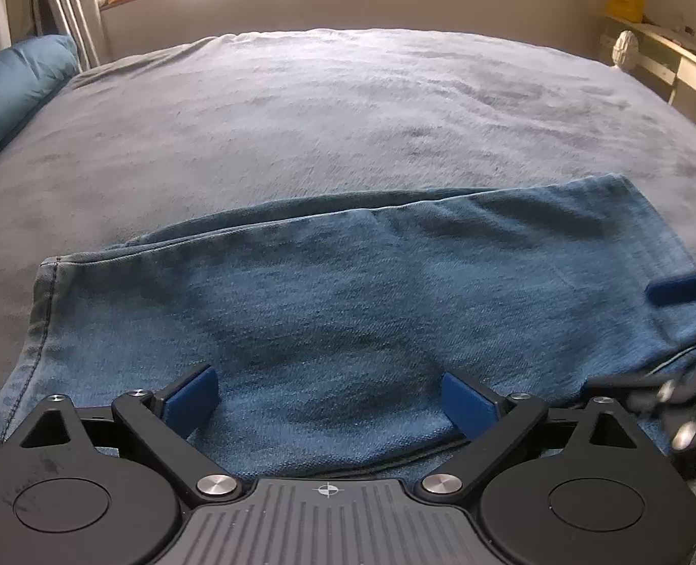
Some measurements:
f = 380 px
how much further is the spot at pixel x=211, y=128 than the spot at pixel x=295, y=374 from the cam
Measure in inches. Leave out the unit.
7.8

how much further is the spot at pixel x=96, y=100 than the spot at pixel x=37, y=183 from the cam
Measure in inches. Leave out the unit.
6.4

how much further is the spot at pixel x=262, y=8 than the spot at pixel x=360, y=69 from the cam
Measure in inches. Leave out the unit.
26.4

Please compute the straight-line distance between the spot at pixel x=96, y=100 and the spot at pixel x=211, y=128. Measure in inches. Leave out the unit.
12.6

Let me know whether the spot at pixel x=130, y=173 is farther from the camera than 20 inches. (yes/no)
No

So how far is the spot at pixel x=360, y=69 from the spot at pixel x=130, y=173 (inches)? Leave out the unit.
13.4

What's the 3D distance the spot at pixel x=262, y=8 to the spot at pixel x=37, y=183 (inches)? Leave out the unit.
49.6

